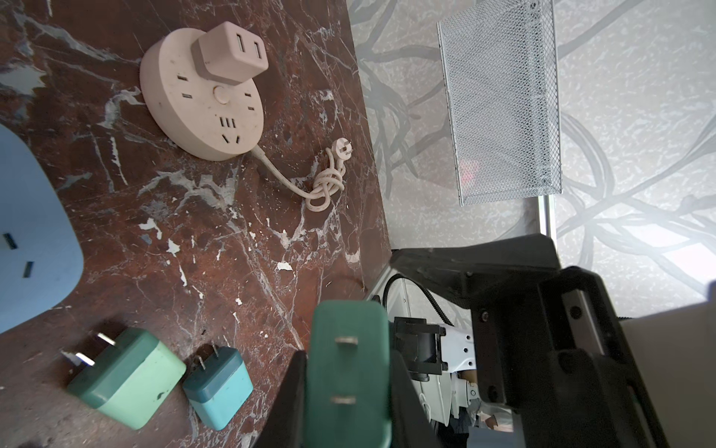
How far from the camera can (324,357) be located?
0.079 meters

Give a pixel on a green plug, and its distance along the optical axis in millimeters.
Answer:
[348,372], 77 millimeters

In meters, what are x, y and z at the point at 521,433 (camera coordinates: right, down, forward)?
(0.083, 0.099, 0.126)

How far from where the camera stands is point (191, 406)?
0.699 feet

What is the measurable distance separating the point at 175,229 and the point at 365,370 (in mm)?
211

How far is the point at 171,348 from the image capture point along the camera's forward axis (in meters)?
0.203

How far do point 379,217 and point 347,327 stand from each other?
569 millimetres

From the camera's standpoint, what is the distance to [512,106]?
1.723 feet

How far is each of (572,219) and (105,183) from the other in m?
0.771

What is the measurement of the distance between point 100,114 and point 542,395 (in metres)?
0.315

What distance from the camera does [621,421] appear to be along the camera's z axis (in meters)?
0.091

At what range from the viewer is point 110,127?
181 mm

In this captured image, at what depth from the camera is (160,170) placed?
20.7 centimetres

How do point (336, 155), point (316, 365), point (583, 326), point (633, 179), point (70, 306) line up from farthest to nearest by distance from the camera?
point (633, 179) > point (336, 155) > point (70, 306) > point (583, 326) > point (316, 365)

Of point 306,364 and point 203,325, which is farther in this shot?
point 203,325

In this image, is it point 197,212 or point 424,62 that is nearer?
point 197,212

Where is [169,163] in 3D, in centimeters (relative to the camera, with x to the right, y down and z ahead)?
(-15.9, -4.7, 21.4)

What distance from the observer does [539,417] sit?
0.395ft
